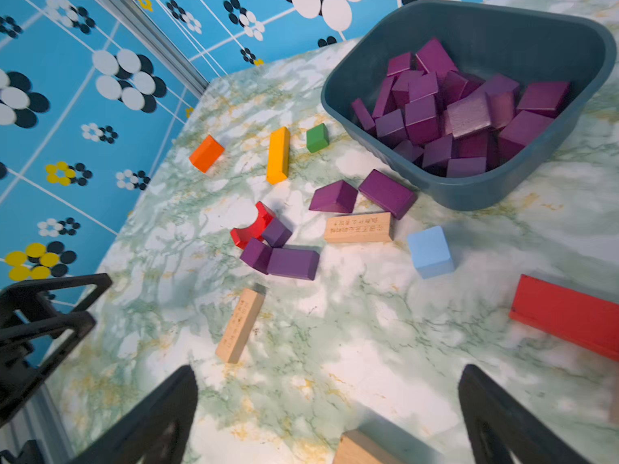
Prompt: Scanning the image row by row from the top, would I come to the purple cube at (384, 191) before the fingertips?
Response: yes

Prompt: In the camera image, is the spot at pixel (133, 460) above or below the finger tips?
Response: below

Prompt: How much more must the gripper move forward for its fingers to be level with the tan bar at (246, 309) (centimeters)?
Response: about 17 centimeters

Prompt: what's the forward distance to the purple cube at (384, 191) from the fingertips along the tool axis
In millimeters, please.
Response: about 209 millimeters

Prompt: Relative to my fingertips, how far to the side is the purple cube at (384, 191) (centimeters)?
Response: right: 7 centimeters

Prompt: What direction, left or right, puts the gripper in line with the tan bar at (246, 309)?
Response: left

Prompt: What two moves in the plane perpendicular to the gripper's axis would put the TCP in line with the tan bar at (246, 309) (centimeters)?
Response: left: 8 centimeters, then down: 13 centimeters

